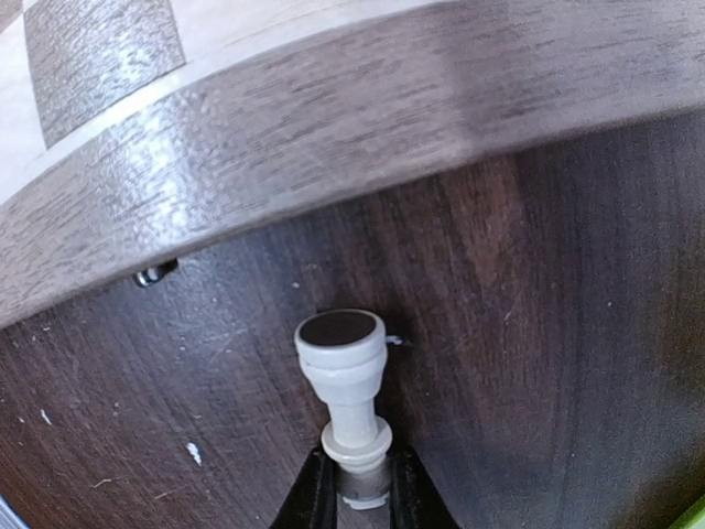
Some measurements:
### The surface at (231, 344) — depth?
8.3 cm

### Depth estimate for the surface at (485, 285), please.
7.9 cm

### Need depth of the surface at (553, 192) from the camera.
7.3 cm

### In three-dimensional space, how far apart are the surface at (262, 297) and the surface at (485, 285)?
4.9 cm

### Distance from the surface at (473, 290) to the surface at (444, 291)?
0.7 cm

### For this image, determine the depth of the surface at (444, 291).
7.9 cm

